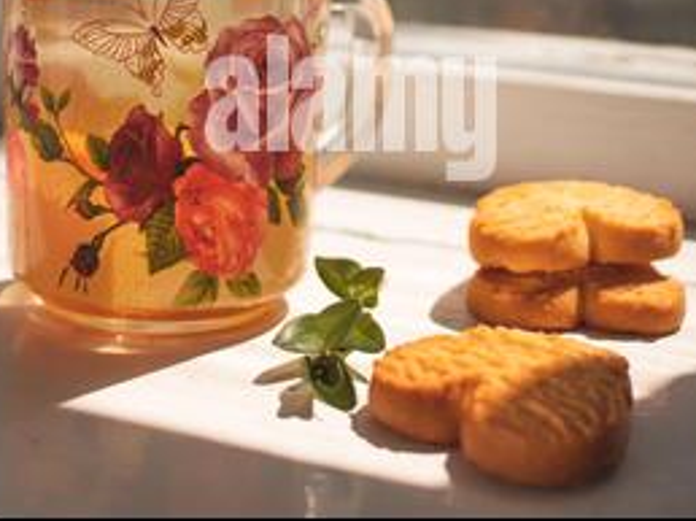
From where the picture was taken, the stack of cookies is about 0.561 metres away.
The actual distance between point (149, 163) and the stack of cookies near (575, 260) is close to 0.105 metres.
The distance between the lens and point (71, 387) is 0.516 metres.
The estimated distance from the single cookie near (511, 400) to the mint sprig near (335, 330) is 0.060 metres.
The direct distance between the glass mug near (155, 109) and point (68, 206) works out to 0.030 metres.
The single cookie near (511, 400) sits 0.474 metres from the camera.
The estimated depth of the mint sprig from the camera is 0.522 metres.
